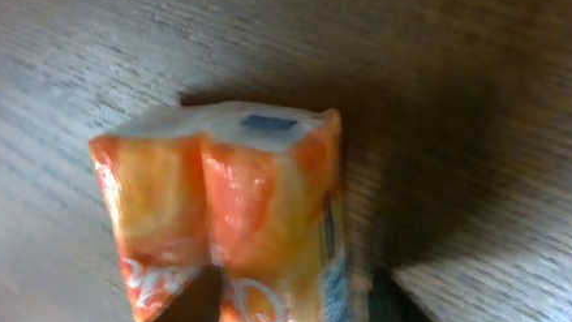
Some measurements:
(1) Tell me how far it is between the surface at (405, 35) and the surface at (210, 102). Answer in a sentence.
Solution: The surface at (210, 102) lies at a distance from the surface at (405, 35) of about 5.2 centimeters.
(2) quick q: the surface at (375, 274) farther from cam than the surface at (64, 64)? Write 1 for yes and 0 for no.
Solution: 0
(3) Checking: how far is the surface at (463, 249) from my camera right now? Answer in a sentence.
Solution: Looking through the camera, the surface at (463, 249) is about 9.4 centimeters away.
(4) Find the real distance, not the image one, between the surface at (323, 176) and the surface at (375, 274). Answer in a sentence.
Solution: The straight-line distance between the surface at (323, 176) and the surface at (375, 274) is 2.3 centimeters.
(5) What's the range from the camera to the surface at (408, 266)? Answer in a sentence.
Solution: The surface at (408, 266) has a depth from the camera of 10.2 centimeters.
